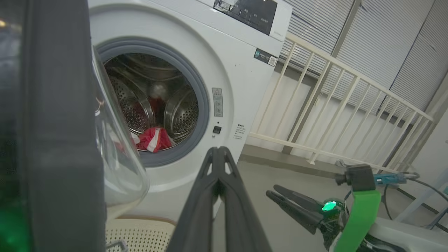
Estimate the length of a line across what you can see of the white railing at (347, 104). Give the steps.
Physical size ≈ 79.5 cm
Edge pixels: (325, 156), (361, 73)
Size in pixels = √((361 - 325)² + (156 - 73)²) = 90 px
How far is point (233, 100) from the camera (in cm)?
44.7
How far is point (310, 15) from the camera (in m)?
1.236
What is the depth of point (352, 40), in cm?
137.6
